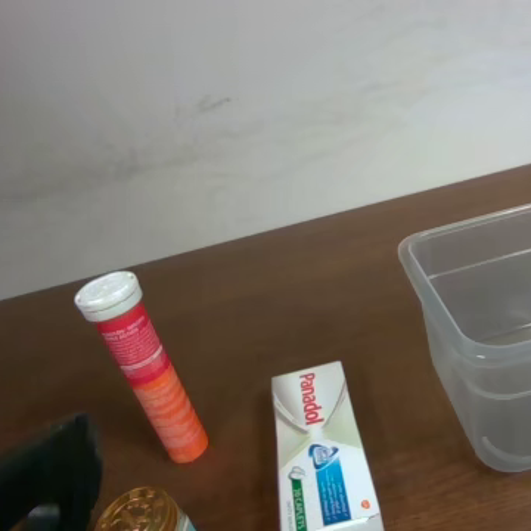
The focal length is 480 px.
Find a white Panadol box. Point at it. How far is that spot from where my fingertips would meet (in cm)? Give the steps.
Where the fingertips would meet: at (329, 436), depth ~ 9.5 cm
White Panadol box: at (325, 480), depth ~ 25.7 cm
Forward = object depth - fingertip depth = 25.7 - 9.5 = 16.2 cm
Right of the fingertips ~ -0.4 cm
Down from the fingertips ~ 8.1 cm
Total distance = sqrt(forward**2 + right**2 + down**2) = sqrt(16.2**2 + (-0.4)**2 + 8.1**2) = 18.1 cm
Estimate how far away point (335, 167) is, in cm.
60.9
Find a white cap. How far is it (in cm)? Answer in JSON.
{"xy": [108, 295], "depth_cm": 25.3}
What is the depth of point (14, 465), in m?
0.072
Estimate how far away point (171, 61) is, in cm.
52.5
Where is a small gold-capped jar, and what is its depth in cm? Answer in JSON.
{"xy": [145, 509], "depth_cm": 23.2}
